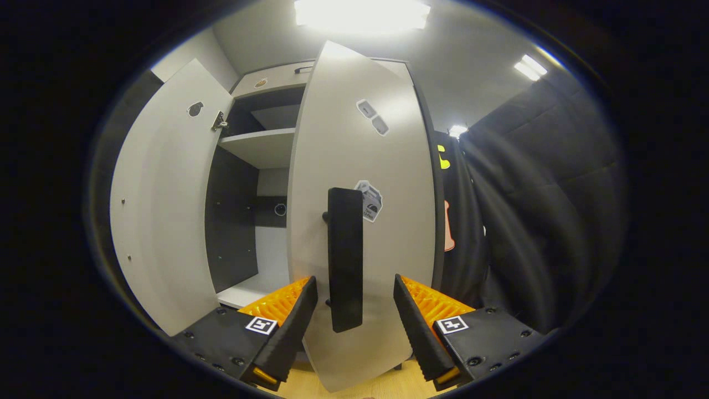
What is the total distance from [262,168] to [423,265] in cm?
54.8

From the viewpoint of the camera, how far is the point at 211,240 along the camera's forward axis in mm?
305

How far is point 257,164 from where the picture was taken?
1.544 ft

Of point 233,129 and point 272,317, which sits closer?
point 272,317

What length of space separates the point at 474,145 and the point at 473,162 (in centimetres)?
13.1

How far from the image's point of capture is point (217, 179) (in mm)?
324

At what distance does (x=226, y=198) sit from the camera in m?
0.365

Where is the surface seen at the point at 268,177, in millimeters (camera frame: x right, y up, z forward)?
(-289, 97, 531)

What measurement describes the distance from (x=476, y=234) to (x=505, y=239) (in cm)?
19.6

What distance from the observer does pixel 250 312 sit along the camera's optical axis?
0.074 meters

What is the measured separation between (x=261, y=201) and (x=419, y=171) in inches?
19.04

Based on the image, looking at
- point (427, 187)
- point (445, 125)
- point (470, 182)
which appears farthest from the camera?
point (445, 125)

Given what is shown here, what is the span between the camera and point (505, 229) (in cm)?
68.3

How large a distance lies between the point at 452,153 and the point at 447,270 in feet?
2.790

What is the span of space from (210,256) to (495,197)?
1.243 m

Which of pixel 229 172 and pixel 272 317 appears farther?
pixel 229 172

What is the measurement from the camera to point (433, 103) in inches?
40.56

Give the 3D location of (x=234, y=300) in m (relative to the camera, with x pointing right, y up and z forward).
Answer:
(-0.300, -0.273, 0.299)

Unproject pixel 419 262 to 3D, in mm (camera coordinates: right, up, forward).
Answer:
(108, -115, 272)

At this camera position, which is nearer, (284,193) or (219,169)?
(219,169)

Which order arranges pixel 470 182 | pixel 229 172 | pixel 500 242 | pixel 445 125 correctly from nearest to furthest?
pixel 229 172 < pixel 500 242 < pixel 470 182 < pixel 445 125

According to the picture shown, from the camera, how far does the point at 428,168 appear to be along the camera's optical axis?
302 mm

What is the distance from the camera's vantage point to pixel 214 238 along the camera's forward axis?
313 millimetres
